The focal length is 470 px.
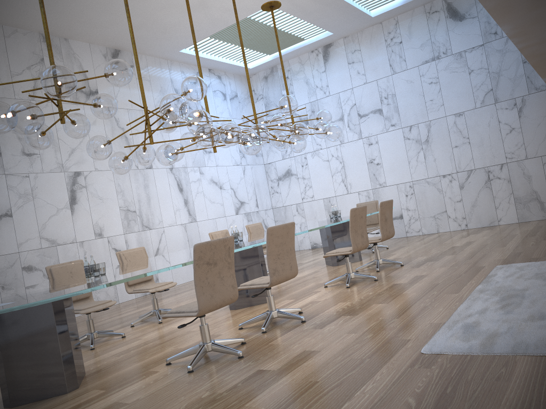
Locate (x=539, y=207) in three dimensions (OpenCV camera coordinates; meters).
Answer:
(5.32, 0.05, 9.45)

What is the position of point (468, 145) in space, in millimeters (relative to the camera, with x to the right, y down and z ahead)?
(4179, -1253, 10098)

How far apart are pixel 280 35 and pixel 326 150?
300 centimetres

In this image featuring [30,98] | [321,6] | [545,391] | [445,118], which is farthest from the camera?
[445,118]

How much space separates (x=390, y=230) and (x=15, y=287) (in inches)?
229

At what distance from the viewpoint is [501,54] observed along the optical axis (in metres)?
9.59

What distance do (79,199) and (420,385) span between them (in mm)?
7252

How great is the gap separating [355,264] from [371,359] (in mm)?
4902

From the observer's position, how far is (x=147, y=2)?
7.98m

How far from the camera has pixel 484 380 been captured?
2598mm

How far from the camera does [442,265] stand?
20.9 ft

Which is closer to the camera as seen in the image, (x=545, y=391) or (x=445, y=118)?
(x=545, y=391)

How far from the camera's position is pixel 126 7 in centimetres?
540

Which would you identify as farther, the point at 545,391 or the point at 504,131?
the point at 504,131

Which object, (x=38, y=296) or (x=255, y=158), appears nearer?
(x=38, y=296)

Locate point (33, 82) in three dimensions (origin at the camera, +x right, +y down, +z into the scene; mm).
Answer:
(-4087, -2089, 8094)

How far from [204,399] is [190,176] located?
805 cm

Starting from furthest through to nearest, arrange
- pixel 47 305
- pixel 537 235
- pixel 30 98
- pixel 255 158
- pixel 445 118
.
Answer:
pixel 255 158, pixel 445 118, pixel 30 98, pixel 537 235, pixel 47 305

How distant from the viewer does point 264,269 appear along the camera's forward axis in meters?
6.13

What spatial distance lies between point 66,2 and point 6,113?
4.41 metres

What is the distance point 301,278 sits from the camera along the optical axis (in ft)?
25.0

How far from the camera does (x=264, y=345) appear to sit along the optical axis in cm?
411

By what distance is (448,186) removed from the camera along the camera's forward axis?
10.4m
